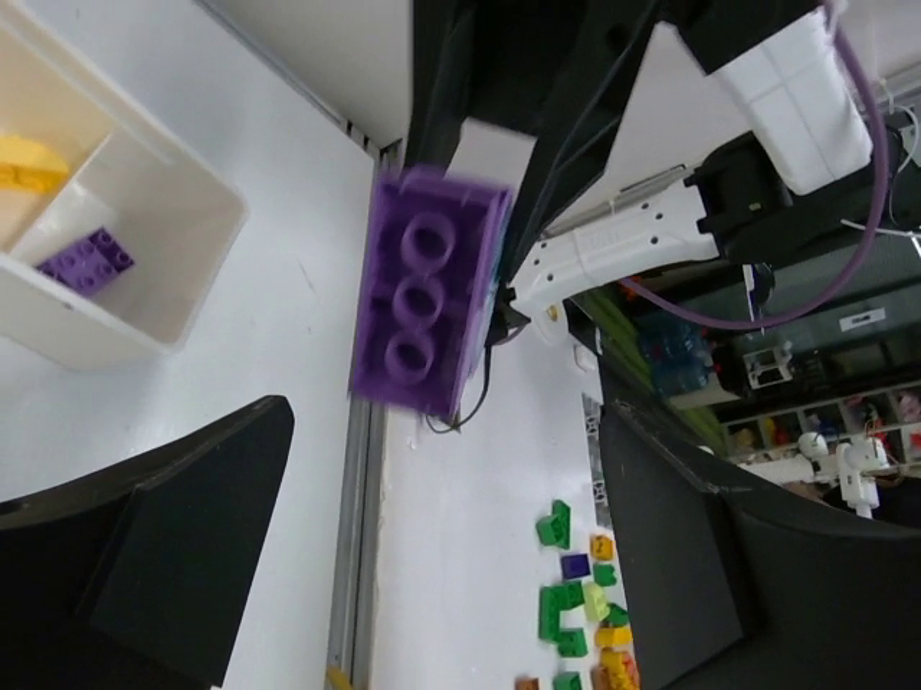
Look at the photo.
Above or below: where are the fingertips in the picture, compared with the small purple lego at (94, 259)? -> below
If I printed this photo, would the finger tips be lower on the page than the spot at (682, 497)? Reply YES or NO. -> NO
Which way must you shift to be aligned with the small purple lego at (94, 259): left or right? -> left
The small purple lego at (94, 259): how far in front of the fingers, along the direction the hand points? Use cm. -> about 20 cm
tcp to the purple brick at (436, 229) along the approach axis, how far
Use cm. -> about 3 cm
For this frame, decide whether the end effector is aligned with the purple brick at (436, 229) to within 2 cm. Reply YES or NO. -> NO
